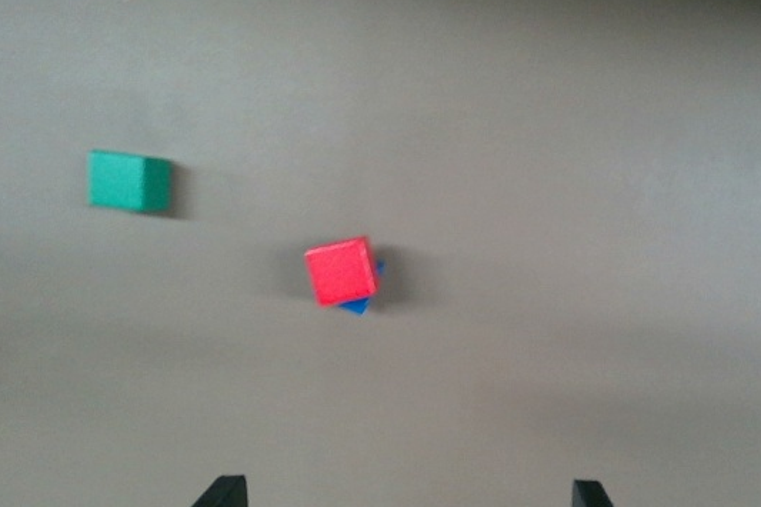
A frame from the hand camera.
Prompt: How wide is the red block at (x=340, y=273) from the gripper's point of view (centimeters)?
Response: 5.8 cm

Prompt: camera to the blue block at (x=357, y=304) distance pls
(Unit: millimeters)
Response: 519 mm

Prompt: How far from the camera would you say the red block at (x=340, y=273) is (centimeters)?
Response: 47.8 cm

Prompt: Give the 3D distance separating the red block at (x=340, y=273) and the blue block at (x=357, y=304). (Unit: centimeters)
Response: 5.0 cm

